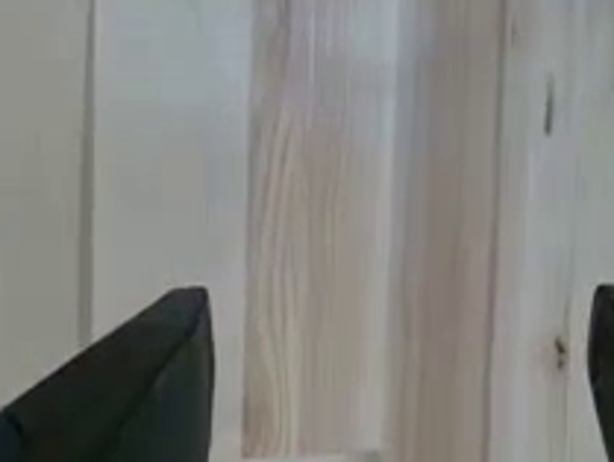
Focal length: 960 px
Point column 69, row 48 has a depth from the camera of 258 millimetres.
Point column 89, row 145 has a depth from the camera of 264 millimetres.
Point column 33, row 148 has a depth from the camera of 260 millimetres.
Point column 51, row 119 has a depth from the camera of 260 millimetres.
